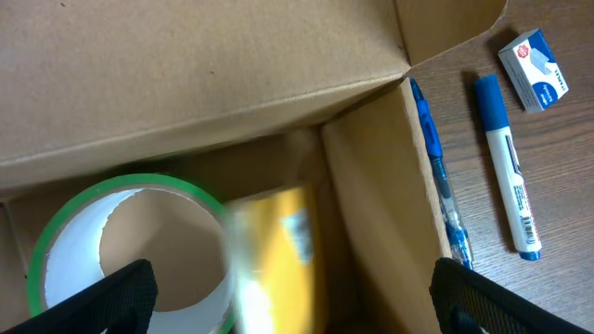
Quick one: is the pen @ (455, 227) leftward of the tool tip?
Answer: no
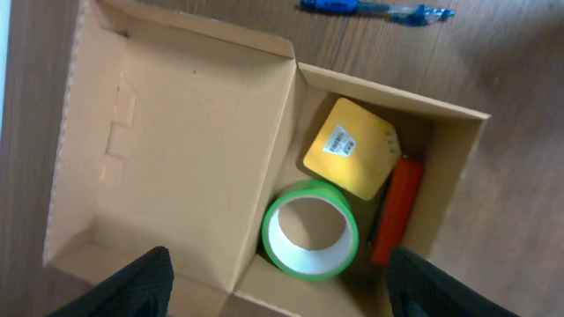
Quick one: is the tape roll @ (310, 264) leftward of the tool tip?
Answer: no
